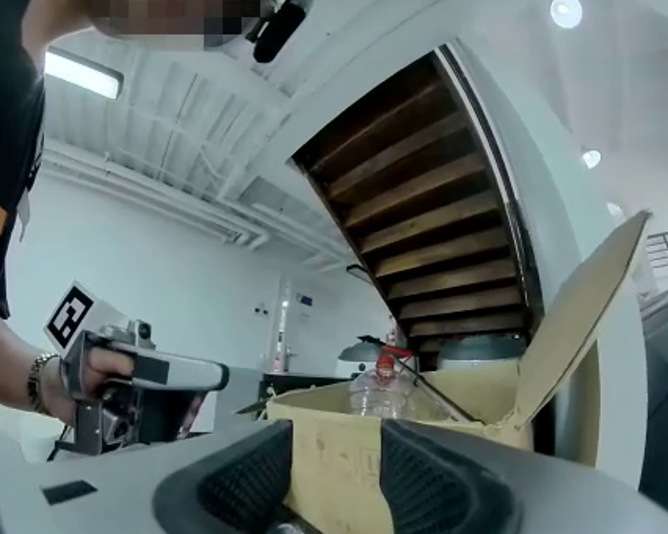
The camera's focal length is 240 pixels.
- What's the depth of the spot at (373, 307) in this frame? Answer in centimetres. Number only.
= 416.3
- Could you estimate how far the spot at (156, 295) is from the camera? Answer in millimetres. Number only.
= 2059
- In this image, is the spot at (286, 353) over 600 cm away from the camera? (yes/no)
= no
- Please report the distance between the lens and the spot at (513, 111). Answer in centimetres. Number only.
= 58.0
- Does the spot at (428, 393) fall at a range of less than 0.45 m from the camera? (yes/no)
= no
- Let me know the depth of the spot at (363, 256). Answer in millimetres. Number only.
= 2178
